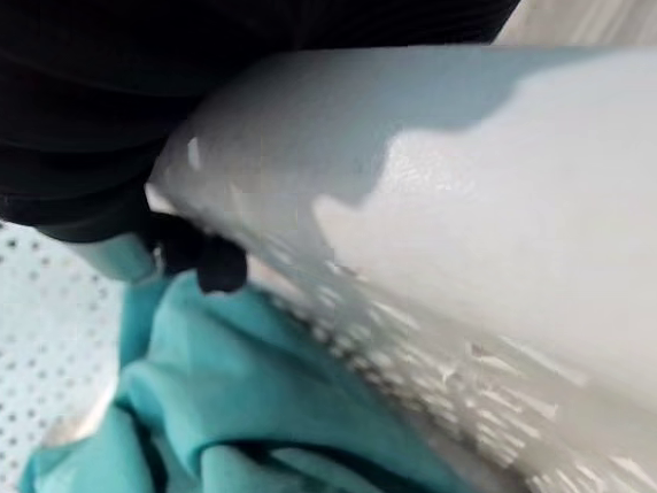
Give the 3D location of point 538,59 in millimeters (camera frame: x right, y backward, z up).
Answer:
(24, -40, 21)

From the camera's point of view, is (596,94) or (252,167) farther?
(252,167)

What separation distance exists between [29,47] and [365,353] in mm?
91

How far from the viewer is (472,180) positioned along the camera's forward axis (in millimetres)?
41

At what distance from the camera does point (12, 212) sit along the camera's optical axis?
0.219ft

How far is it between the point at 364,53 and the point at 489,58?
0.059 feet

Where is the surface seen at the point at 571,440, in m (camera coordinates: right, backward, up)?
(0.045, -0.063, -0.036)

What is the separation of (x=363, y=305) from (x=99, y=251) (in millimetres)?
65

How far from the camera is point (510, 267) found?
0.039m

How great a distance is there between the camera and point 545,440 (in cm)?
7.2

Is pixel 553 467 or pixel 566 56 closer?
pixel 566 56

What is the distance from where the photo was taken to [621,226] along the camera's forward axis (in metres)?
0.033

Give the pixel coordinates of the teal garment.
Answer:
(287, 421)

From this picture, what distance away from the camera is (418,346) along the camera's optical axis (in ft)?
0.218

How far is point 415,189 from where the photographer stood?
0.147 feet

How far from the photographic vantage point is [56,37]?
40mm
